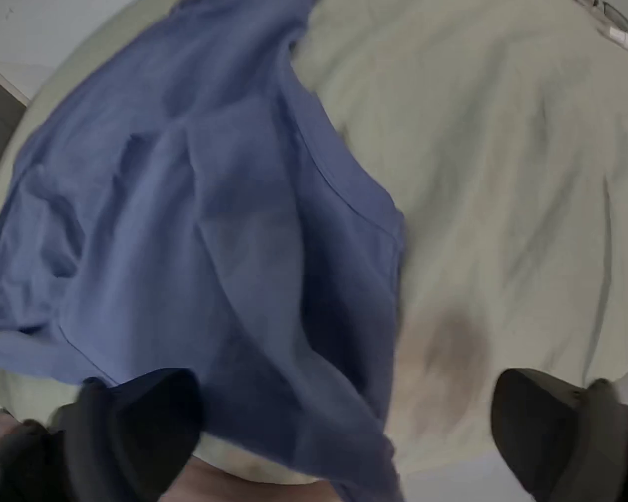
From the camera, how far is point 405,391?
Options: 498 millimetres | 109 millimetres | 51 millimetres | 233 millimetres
109 millimetres
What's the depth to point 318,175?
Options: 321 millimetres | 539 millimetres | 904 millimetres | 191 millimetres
191 millimetres
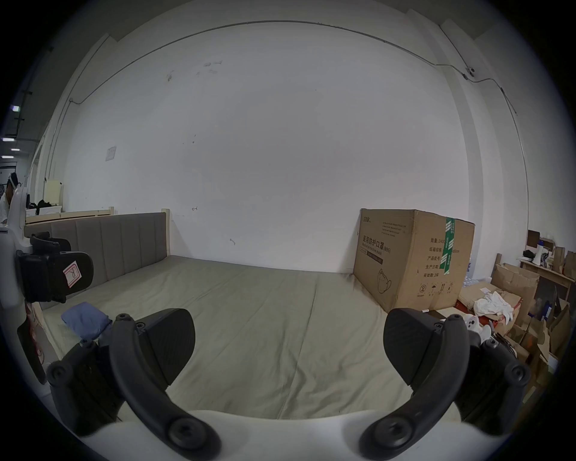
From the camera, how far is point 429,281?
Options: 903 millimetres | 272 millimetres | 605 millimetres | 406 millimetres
605 millimetres
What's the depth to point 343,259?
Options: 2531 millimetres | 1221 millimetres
1221 millimetres
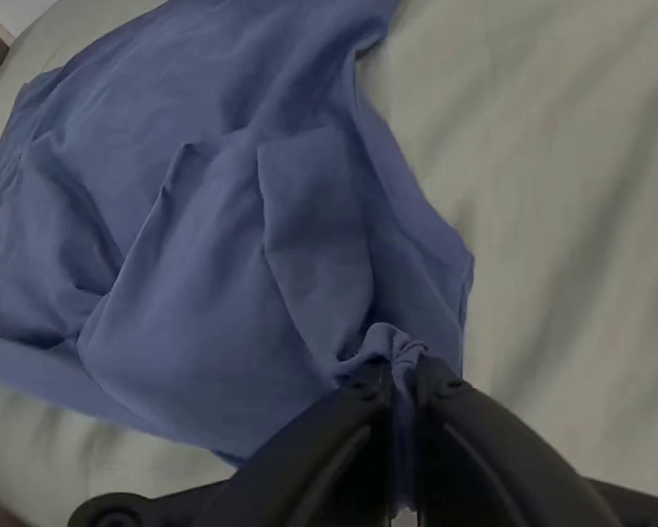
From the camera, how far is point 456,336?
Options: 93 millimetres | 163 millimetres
163 millimetres
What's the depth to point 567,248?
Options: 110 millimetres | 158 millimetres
158 millimetres
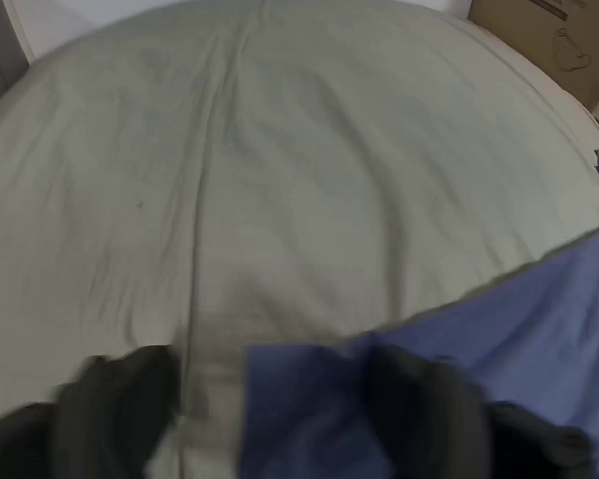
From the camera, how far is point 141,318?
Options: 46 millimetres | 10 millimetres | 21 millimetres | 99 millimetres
99 millimetres
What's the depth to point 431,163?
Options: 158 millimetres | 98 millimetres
158 millimetres
